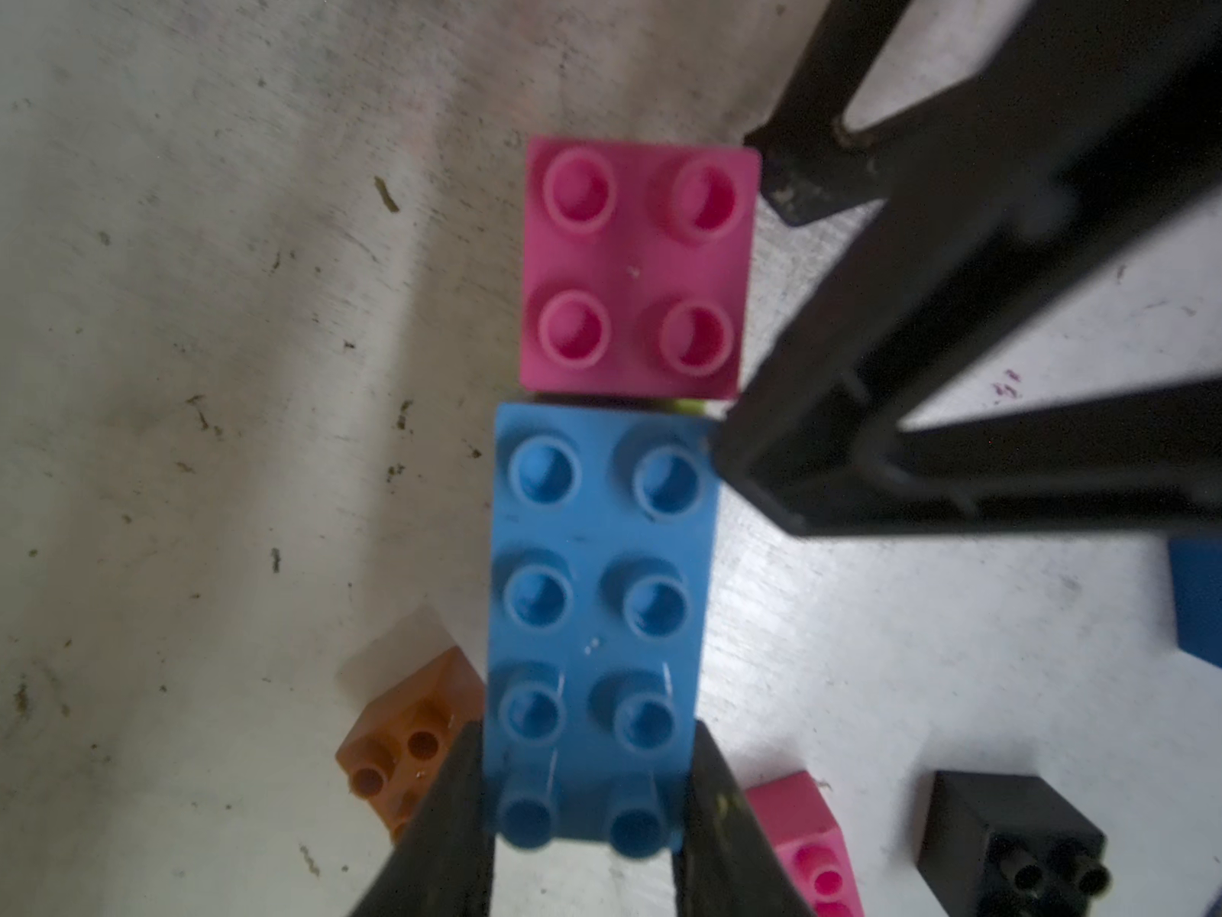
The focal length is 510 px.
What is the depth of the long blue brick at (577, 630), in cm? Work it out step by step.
True span ≈ 3.4 cm
Opposite edges: (488, 625), (703, 637)
Span in the image = √((703 - 488)² + (637 - 625)²) = 215 px
Distance = focal length · true span / span in the image = 510 · 3.4 / 215 = 8.1 cm
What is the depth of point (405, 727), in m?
0.121
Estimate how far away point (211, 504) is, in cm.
13.3
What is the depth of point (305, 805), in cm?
14.7
